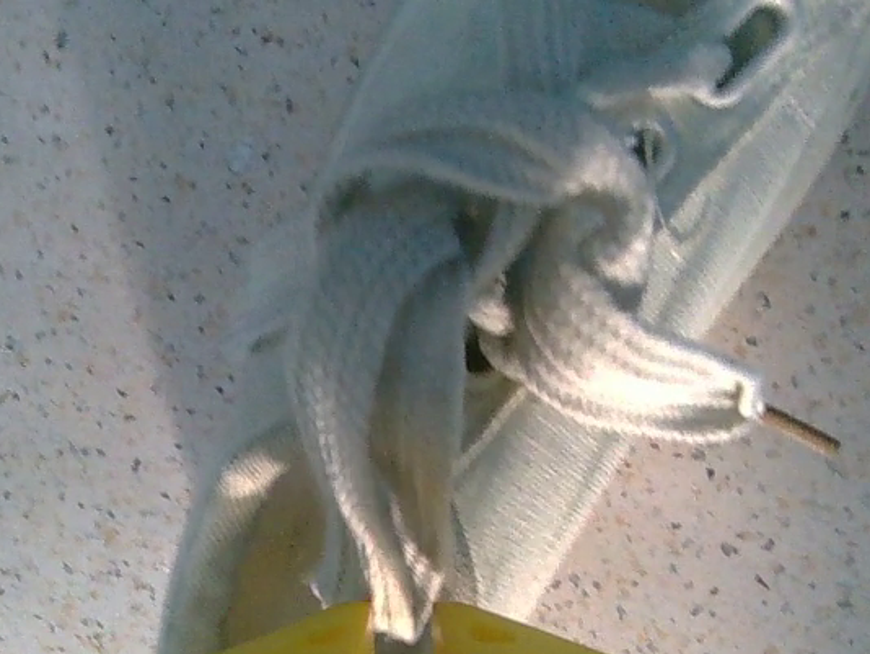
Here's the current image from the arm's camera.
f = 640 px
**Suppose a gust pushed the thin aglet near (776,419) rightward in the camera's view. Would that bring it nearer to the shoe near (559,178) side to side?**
no

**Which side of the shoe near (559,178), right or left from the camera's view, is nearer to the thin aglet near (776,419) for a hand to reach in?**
right

